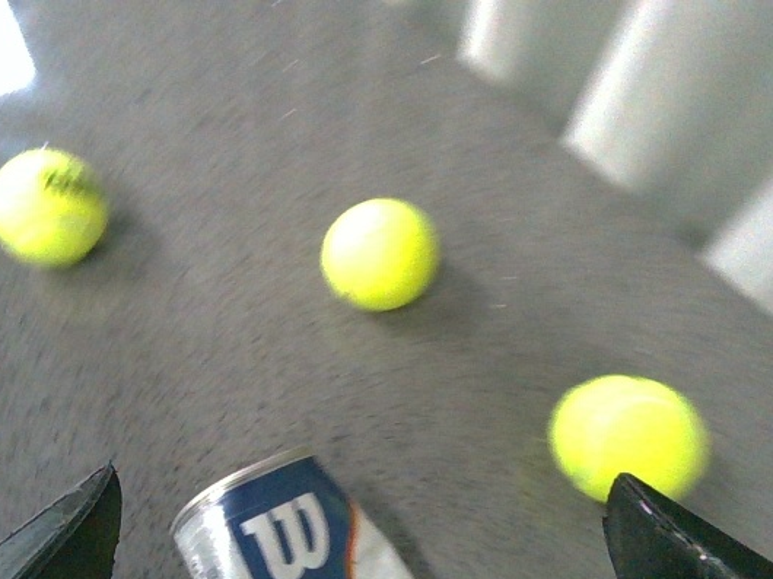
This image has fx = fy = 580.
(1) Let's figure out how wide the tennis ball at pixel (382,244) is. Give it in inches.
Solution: Roughly 2.8 inches
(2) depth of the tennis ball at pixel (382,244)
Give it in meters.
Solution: Roughly 0.327 meters
